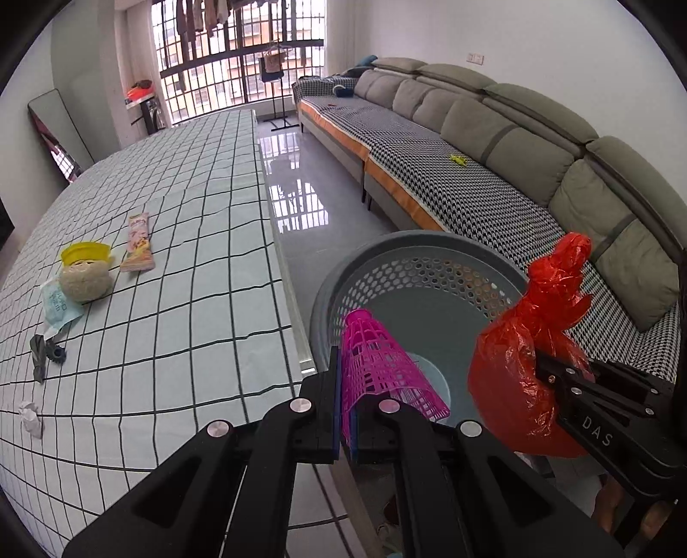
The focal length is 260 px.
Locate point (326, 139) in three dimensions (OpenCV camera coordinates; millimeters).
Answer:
(-130, -1094, 1722)

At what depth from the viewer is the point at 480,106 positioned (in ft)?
3.521

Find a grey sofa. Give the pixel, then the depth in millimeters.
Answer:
(493, 128), 1009 millimeters

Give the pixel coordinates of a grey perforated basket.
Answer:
[335, 292]

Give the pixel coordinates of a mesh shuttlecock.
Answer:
(382, 365)

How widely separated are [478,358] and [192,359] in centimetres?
20.4

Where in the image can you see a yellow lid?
(86, 252)

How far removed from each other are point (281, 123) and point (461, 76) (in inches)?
92.22

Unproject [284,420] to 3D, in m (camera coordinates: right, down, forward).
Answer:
(-0.018, 0.040, 0.070)

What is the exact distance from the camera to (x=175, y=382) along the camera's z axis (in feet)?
0.520

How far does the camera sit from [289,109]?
291.9 centimetres

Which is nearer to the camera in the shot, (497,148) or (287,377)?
(287,377)

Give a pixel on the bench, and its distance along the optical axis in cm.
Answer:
(193, 223), 27.9 cm

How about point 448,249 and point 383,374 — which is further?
point 448,249

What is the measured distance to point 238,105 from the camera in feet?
9.125

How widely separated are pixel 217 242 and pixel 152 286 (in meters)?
0.085

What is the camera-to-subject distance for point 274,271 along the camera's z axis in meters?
0.227

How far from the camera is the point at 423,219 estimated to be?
908 millimetres

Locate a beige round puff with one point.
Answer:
[86,281]

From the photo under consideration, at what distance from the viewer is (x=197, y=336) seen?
0.603 feet

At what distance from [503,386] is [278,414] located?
0.423 feet

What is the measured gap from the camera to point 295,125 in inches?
107.53

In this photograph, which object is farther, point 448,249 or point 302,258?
point 302,258
